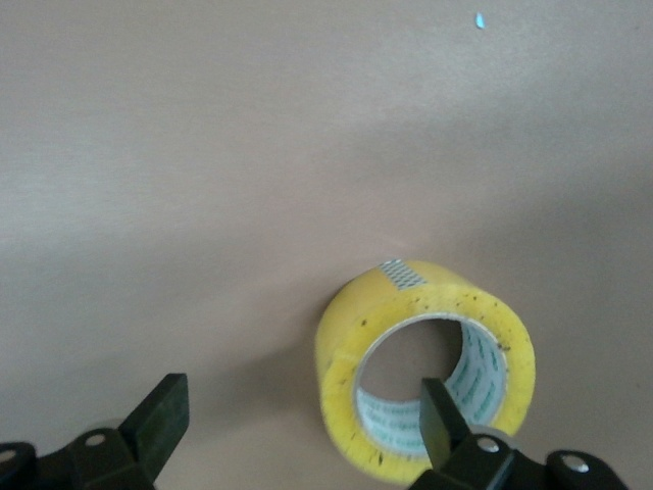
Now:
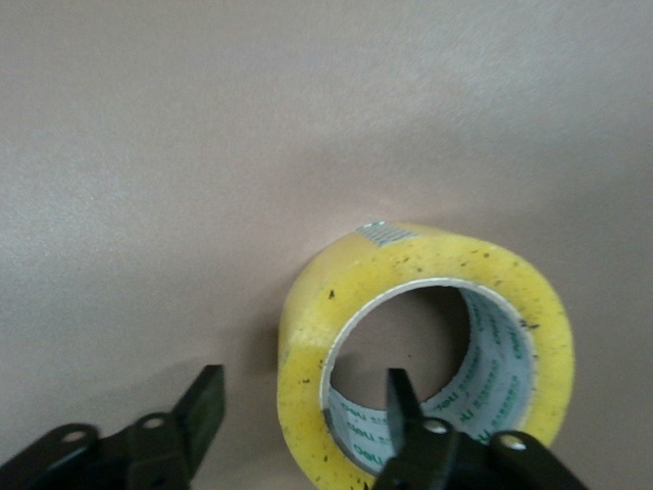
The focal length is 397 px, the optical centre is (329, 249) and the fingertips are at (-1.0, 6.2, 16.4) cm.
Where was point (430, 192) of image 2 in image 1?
[436, 238]
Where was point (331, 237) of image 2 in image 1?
[358, 270]
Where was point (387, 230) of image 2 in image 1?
[403, 271]
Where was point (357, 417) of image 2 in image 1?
[372, 407]
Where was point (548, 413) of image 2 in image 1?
[514, 411]
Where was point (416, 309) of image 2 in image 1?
[422, 330]
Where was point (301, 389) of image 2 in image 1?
[338, 388]
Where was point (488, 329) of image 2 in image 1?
[475, 345]
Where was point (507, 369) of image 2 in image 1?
[487, 377]
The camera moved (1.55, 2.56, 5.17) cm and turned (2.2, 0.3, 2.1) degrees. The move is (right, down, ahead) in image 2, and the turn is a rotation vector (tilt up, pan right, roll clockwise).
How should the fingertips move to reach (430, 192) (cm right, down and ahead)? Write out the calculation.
In image 1: (436, 238)
Lens distortion: small
Corrected for the turn = (436, 238) rotated by (-2.2, -0.3, -2.1) degrees = (434, 249)
Parallax in y = 249 − 192 = 57 px
Pixels from centre = 249 − 249 = 0 px
Depth = (focal length × move down − pixels from centre × move ahead) ÷ parallax = (397 × 2.56 − 0 × 5.17) ÷ 57 = (1016.32 − 0) ÷ 57 = 1016.32 ÷ 57 = 17.8 cm
Right of the camera = (x − centre x) × depth ÷ focal length = (430 − 329) × 17.8 ÷ 397 = 4.5 cm
Down from the camera = (y − centre y) × depth ÷ focal length = (192 − 249) × 17.8 ÷ 397 = -2.6 cm
From the fingertips = (right, down, depth) − fingertips = (4.5, -2.6, 17.8) − (-1.0, 6.2, 16.4) = (5.5, -8.8, 1.4) cm
Between the fingers? no
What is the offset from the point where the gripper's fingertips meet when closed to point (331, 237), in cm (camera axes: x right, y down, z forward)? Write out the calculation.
In image 1: (358, 270)
Lens distortion: small
Corrected for the turn = (358, 270) rotated by (-2.2, -0.3, -2.1) degrees = (357, 284)
Parallax in y = 284 − 237 = 47 px
Pixels from centre = 284 − 249 = 35 px
Depth = (focal length × move down − pixels from centre × move ahead) ÷ parallax = (397 × 2.56 − 35 × 5.17) ÷ 47 = (1016.32 − 180.95) ÷ 47 = 835.37 ÷ 47 = 17.8 cm
Right of the camera = (x − centre x) × depth ÷ focal length = (331 − 329) × 17.8 ÷ 397 = 0.1 cm
Down from the camera = (y − centre y) × depth ÷ focal length = (237 − 249) × 17.8 ÷ 397 = -0.5 cm
From the fingertips = (right, down, depth) − fingertips = (0.1, -0.5, 17.8) − (-1.0, 6.2, 16.4) = (1.1, -6.7, 1.4) cm
Between the fingers? no
